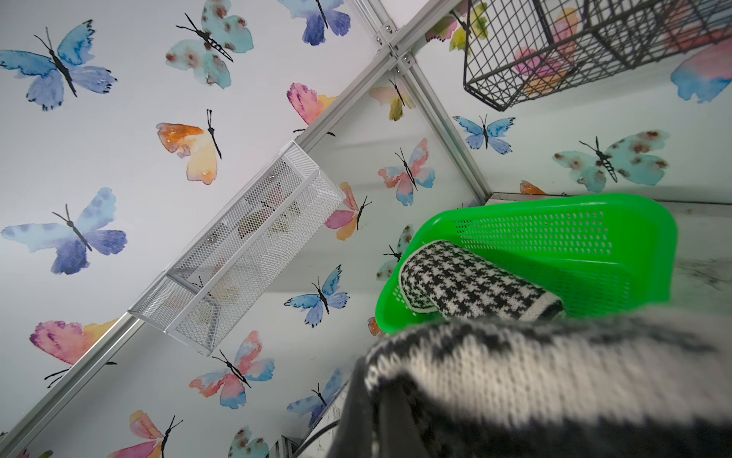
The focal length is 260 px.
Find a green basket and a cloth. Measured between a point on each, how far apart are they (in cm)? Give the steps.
Green basket: pixel (593, 247), depth ≈ 36.5 cm
Cloth: pixel (451, 282), depth ≈ 39.3 cm
Gap across the image ≈ 20.1 cm
Depth gap = 39.3 - 36.5 = 2.8 cm
Straight-line distance = sqrt(gap across the image^2 + depth gap^2) = sqrt(20.1^2 + 2.8^2) = 20.3 cm
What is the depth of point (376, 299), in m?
0.627
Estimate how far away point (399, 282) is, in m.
0.485
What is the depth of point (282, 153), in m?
0.416
